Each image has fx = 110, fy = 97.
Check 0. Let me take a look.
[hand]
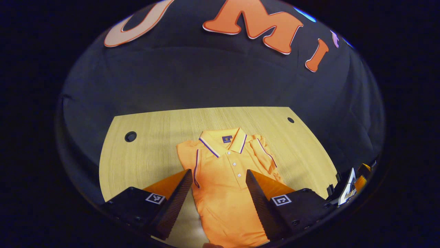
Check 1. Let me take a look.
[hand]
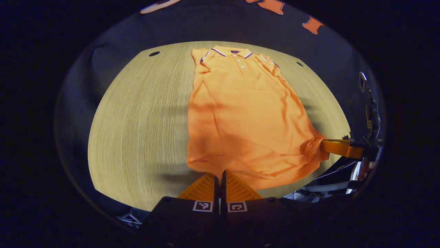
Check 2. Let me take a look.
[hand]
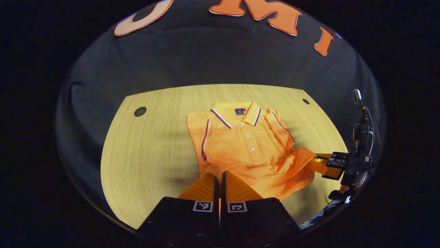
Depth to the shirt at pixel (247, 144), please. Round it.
~0.29 m
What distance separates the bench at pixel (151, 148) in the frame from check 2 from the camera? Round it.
~0.26 m
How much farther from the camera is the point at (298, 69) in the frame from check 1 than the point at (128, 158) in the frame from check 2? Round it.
0.19 m
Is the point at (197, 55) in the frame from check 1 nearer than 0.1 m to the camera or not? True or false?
false
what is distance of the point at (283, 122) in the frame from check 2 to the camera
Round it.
~0.35 m
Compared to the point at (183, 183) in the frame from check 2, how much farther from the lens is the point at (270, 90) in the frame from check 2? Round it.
~0.30 m
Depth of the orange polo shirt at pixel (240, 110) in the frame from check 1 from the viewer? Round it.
~0.19 m
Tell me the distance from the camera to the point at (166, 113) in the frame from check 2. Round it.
~0.35 m
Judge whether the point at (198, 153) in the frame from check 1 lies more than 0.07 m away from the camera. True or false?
true
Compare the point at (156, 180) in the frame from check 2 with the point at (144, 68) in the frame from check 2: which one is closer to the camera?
the point at (156, 180) in the frame from check 2
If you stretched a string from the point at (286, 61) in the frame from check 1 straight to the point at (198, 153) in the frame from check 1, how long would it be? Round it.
~0.67 m
